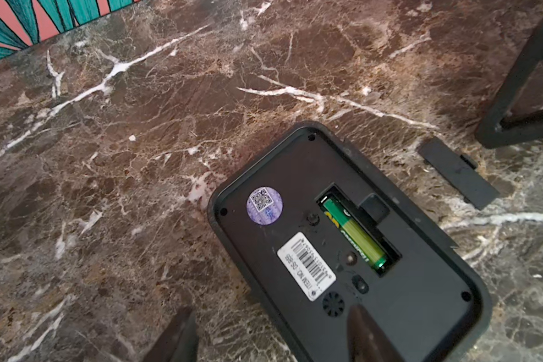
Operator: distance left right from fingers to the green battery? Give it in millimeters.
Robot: right by 52 mm
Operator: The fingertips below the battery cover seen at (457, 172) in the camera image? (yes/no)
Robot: yes
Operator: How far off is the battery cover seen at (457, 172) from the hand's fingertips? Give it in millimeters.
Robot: approx. 193 mm
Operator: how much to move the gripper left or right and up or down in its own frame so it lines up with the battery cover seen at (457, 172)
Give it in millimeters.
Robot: right by 139 mm and down by 29 mm
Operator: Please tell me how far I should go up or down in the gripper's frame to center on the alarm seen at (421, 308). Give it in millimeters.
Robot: down by 56 mm
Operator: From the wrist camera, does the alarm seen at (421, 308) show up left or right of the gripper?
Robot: right
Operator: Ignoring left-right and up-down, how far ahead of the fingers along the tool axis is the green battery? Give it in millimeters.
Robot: approx. 83 mm
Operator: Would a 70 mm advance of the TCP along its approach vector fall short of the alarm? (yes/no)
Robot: no
